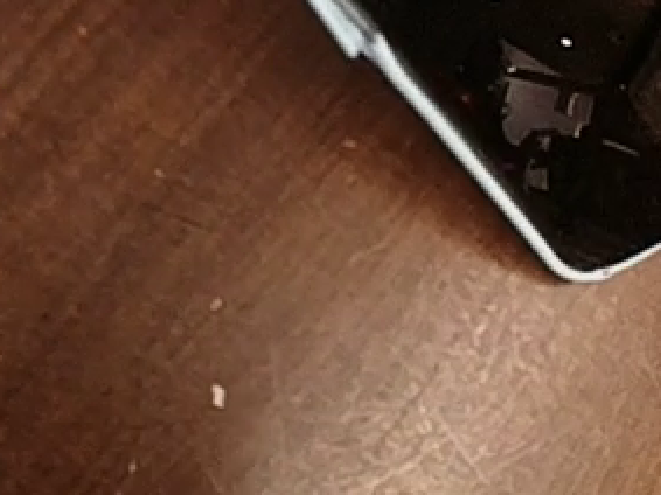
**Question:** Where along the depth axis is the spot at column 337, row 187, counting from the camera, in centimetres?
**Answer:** 18.1 centimetres

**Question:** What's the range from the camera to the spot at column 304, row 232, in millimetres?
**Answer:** 177 millimetres

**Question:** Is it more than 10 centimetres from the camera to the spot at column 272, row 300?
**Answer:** Yes

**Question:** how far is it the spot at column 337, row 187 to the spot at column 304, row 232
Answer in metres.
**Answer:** 0.013 metres

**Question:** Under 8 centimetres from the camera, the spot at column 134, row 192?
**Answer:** No

